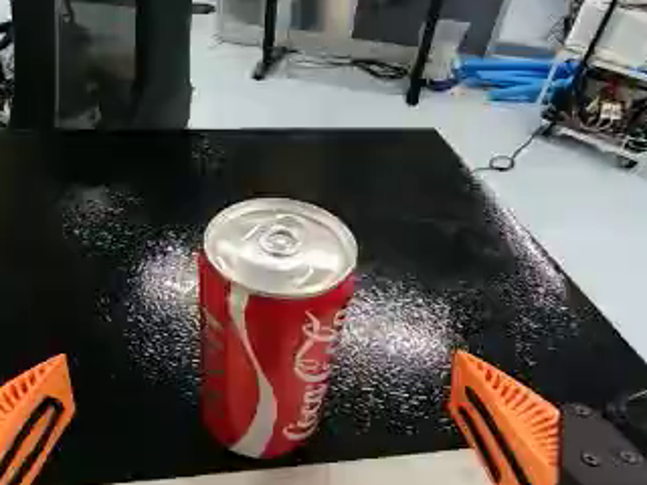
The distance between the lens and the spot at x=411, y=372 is 26.4cm.
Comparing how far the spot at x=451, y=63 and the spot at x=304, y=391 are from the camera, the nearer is the spot at x=304, y=391.
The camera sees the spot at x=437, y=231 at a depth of 37.3cm.
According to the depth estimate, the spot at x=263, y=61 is 286.4cm from the camera.
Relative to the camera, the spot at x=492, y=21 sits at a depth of 299.8cm.
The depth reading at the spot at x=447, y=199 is 41.0cm.
